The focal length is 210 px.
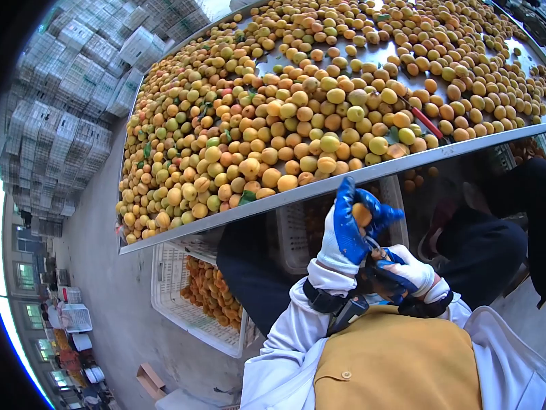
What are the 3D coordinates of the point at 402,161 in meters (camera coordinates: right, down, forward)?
(0.249, -0.086, 0.344)

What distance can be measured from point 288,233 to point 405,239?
0.352 metres

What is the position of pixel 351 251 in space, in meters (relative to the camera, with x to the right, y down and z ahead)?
(0.115, 0.069, 0.291)

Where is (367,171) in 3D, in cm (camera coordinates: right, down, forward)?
(18.0, -6.5, 36.9)

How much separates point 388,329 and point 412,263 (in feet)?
0.381

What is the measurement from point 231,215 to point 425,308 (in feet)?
1.482

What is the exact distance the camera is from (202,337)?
0.690 meters

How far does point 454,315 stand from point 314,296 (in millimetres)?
279

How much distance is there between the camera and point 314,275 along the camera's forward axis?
306 mm

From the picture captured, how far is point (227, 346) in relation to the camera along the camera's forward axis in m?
0.667

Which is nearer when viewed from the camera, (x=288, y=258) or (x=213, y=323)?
(x=288, y=258)

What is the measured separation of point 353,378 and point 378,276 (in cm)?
16.1

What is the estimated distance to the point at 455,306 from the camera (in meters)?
0.239

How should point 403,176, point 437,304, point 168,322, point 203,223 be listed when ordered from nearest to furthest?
point 437,304
point 203,223
point 403,176
point 168,322

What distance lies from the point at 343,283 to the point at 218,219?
32.1cm

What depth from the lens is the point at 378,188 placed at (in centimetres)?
73.0

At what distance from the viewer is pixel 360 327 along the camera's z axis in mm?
281

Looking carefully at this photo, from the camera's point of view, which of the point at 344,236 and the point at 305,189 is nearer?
the point at 344,236

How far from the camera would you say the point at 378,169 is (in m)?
0.362

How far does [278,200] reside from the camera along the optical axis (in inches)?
17.18

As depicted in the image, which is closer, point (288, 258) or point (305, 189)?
point (305, 189)

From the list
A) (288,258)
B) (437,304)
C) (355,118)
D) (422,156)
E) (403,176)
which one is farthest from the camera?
(403,176)

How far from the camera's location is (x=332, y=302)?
290 mm
